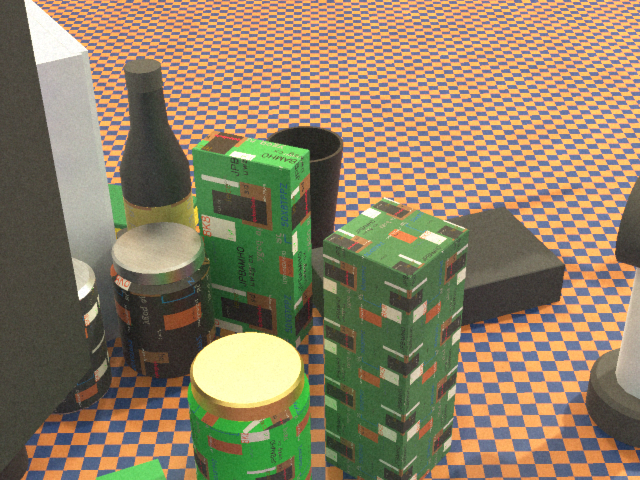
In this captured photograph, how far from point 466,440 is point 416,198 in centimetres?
36.6

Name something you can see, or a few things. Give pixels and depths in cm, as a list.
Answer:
- box [392, 340]: 62.9 cm

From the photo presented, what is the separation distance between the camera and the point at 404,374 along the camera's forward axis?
63.7 cm

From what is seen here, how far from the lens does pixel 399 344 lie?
2.057ft

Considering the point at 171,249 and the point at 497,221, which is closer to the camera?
the point at 171,249

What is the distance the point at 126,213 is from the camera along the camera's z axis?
2.795ft

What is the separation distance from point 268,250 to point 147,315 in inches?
4.37

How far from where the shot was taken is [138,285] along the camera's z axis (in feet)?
2.519

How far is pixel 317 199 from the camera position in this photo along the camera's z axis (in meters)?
0.928

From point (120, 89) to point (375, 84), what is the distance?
1.122 ft

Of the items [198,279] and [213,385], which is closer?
[213,385]

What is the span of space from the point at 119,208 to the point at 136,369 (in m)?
0.235

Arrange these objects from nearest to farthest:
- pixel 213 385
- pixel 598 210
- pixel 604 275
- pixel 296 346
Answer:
pixel 213 385 < pixel 296 346 < pixel 604 275 < pixel 598 210

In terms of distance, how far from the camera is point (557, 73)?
1335 mm

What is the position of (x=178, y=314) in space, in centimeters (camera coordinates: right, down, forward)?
(-11.3, 6.0, 78.0)

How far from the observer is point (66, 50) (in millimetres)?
731

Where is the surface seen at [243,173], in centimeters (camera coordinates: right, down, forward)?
(-6.1, -5.3, 77.3)

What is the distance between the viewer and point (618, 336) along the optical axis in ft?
2.820
